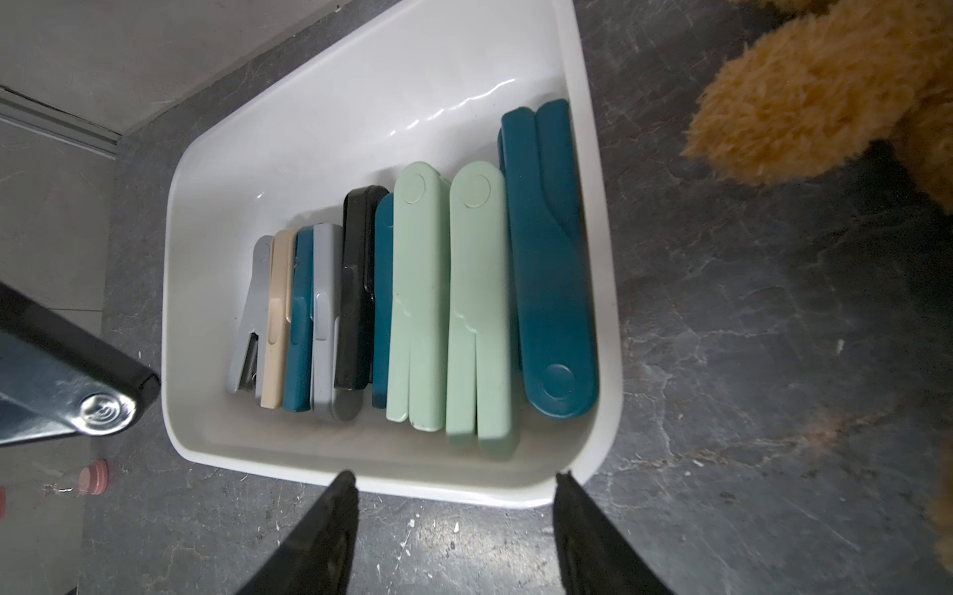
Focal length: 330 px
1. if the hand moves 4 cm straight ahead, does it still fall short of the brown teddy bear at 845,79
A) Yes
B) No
A)
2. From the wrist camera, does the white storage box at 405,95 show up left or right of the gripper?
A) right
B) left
B)
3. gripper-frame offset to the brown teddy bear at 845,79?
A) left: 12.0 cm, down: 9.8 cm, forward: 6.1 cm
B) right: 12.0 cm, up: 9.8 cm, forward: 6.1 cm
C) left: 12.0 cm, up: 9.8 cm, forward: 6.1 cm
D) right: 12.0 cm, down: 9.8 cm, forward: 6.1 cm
B)
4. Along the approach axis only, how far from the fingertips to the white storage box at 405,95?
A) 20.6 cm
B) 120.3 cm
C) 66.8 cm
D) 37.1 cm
A)
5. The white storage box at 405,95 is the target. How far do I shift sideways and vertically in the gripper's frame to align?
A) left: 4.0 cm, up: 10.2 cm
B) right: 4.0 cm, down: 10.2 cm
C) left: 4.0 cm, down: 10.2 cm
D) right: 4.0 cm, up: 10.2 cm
A)
